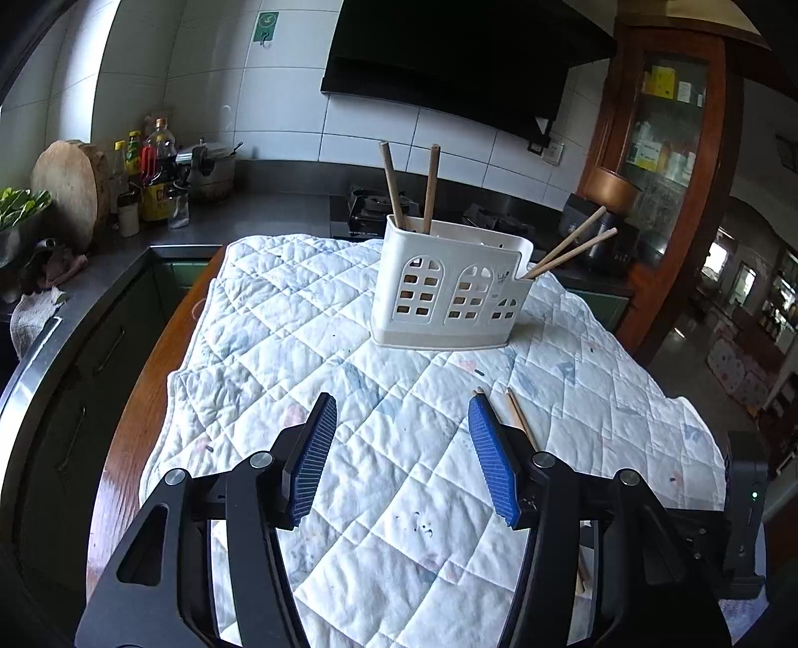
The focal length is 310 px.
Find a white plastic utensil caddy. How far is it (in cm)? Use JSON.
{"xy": [453, 289], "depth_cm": 33.3}
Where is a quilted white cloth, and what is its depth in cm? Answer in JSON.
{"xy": [403, 554], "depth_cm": 17.5}
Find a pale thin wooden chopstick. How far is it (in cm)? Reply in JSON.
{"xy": [538, 268], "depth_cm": 35.1}
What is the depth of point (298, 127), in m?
0.87
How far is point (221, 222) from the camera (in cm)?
66.0
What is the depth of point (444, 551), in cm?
18.0
